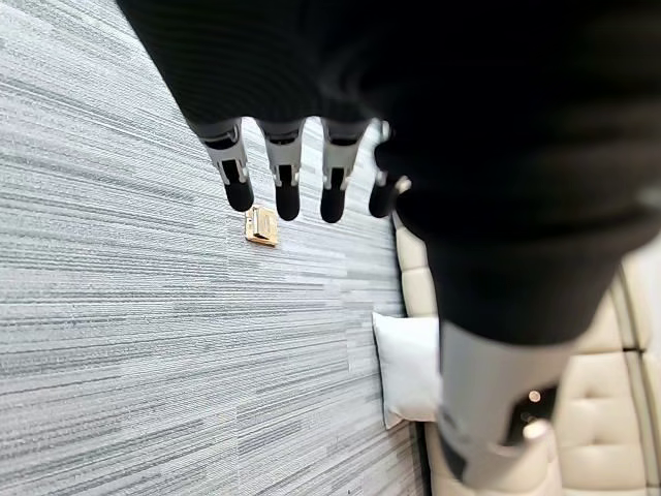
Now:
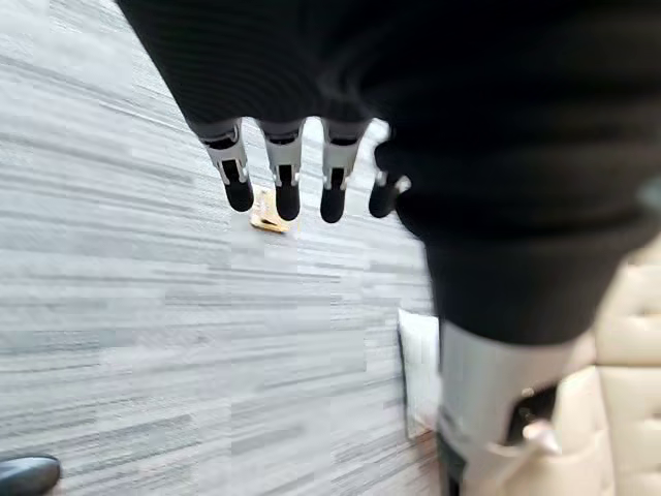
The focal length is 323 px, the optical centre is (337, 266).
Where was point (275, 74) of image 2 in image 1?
on the gripper
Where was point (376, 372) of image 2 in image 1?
[357, 370]
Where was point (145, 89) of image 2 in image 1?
[145, 112]
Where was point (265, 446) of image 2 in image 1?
[268, 444]
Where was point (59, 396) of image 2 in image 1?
[85, 409]
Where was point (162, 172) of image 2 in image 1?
[166, 191]
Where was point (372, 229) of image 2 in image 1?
[348, 240]
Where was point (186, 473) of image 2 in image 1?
[201, 474]
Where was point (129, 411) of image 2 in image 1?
[149, 419]
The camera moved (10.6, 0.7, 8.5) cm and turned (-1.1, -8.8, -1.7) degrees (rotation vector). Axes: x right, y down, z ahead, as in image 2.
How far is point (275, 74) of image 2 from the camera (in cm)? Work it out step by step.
Same point in image 1: it moves with the camera, so can't triangulate
Depth ≈ 7.0 cm
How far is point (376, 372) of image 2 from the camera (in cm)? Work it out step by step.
Same point in image 1: (357, 370)
Lens distortion: small
Corrected for the turn = (357, 370) rotated by (1.1, 8.8, 1.7) degrees = (404, 367)
Disparity in x = 404 - 376 = 28 px
Pixels from centre = 404 - 337 = 67 px
Depth = (focal length · move right - pixels from centre · move ahead) / disparity = (323 · 10.6 - 67 · 8.5) / 28 = (3423.8 - 569.5) / 28 = 2854.3 / 28 = 101.9 cm
